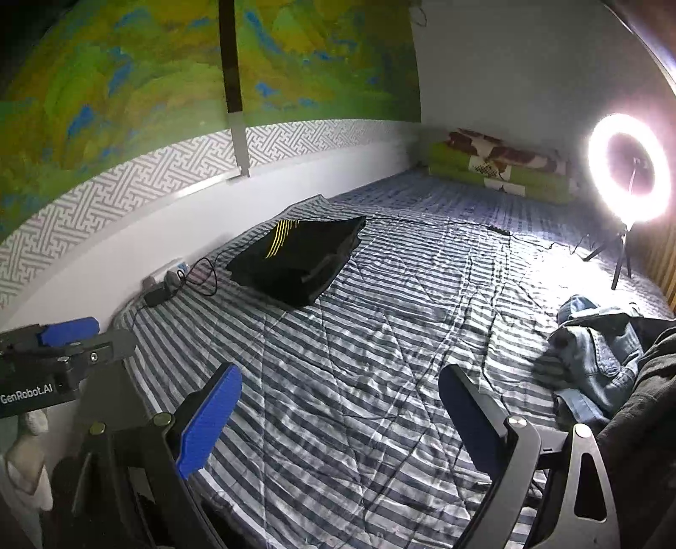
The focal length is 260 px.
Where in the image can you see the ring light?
(630, 168)

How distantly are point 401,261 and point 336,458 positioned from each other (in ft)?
1.419

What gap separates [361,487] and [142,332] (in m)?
0.526

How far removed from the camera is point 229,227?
0.786 m

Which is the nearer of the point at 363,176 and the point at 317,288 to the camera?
the point at 317,288

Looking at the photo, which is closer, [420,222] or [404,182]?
[420,222]

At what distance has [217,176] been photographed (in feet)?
2.150

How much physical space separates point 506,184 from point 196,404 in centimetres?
144.0

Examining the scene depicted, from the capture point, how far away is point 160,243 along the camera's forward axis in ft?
1.993

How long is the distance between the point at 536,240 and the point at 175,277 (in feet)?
3.294

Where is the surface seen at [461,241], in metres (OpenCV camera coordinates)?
(0.319, -0.089, 0.626)

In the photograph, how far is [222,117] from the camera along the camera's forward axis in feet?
1.953

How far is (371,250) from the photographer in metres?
0.631

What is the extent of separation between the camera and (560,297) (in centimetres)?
39.1

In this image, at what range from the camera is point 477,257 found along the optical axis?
554mm

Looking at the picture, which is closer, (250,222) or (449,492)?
(449,492)

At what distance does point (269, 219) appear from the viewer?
2.959 ft

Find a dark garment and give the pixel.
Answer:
(647, 402)

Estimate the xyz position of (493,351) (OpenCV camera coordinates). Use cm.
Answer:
(22.6, 10.8, 32.1)
